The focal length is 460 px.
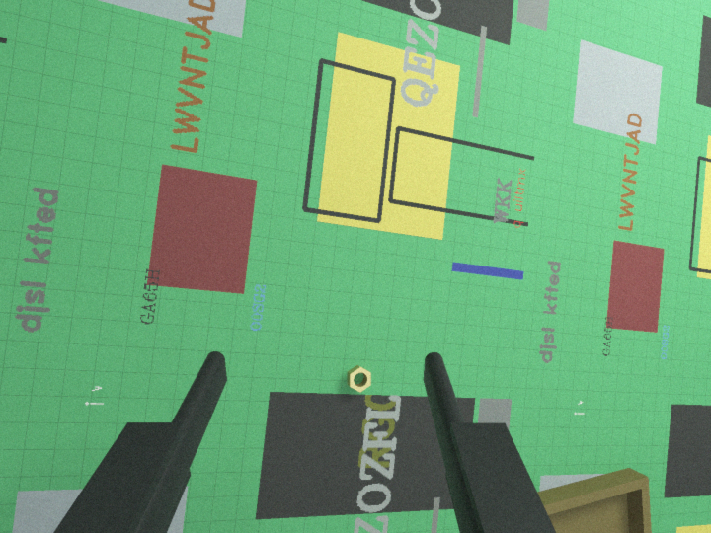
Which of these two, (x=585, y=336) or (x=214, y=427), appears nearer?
(x=214, y=427)

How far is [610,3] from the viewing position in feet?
1.101

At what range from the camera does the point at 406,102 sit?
28.6cm

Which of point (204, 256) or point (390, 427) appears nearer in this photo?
point (204, 256)

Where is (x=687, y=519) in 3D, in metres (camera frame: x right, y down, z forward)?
(0.260, 0.198, 0.358)

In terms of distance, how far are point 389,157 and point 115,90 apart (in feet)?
0.506

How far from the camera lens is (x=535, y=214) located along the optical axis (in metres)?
0.315

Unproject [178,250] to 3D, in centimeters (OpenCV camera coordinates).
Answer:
(-9.5, -0.9, 24.5)

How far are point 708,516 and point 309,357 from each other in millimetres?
355

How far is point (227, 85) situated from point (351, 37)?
8.1cm

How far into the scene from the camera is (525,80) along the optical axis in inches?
12.31

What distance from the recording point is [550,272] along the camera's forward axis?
319mm

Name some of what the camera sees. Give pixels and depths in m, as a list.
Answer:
- nut [364,382]: 0.272 m

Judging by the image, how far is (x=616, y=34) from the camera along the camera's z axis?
33.7 cm

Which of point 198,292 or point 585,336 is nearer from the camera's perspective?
point 198,292

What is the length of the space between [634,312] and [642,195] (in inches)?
3.46

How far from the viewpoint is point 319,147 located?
26.9 cm

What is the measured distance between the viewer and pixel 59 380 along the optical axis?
0.748 ft
